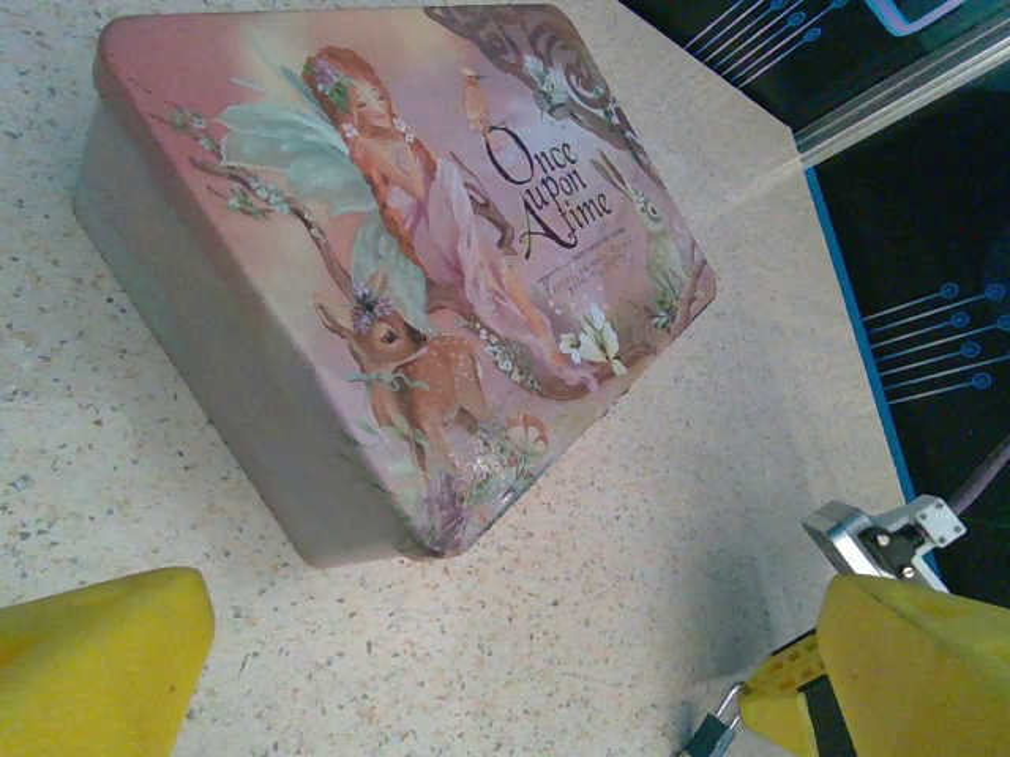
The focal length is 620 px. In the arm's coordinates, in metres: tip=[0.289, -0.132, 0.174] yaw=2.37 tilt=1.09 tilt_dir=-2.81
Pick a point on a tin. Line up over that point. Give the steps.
Tin: at (395, 284)
Spot straight below the gripper: (200, 632)
Error right in the picture ≈ 0.014 m
Error up in the picture ≈ 0.102 m
Picture right, in the arm's axes = (cos(yaw), sin(yaw)) = (cos(2.37), sin(2.37)) = (-0.717, 0.697)
Picture up, in the arm's axes = (-sin(yaw), cos(yaw)) = (-0.697, -0.717)
Move = error right × picture right + error up × picture up = 0.014 × (-0.717, 0.697) + 0.102 × (-0.697, -0.717) = (-0.081, -0.063) m
Target = tip + move = (0.289, -0.132) + (-0.081, -0.063) = (0.208, -0.195) m
Length of the move = √((-0.081)² + (-0.063)²) = 0.103 m
Lined up before the move (within 0.02 m)? 0.103 ≥ 0.02, so no
